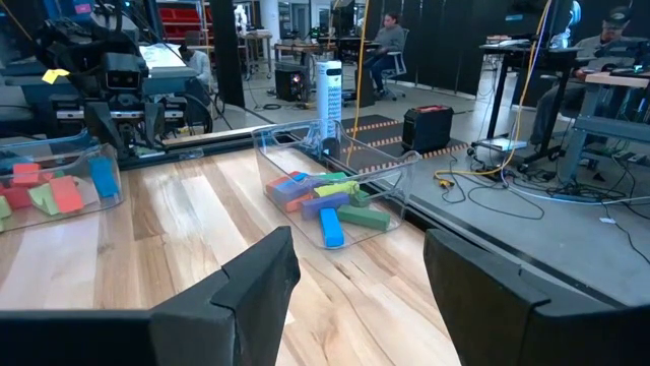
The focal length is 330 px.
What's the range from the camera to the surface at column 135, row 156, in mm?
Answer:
690 mm
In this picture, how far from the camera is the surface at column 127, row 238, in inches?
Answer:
17.6 in
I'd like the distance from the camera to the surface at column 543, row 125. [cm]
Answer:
338.3 cm
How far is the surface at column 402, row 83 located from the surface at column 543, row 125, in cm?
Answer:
294.3 cm
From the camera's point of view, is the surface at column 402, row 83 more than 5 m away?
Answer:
yes
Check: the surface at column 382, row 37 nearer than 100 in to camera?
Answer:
no
